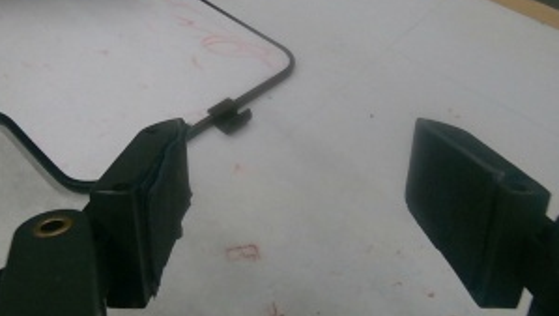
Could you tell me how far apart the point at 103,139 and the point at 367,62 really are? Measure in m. 0.178 m
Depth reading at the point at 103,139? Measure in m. 0.198 m
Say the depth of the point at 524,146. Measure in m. 0.248 m
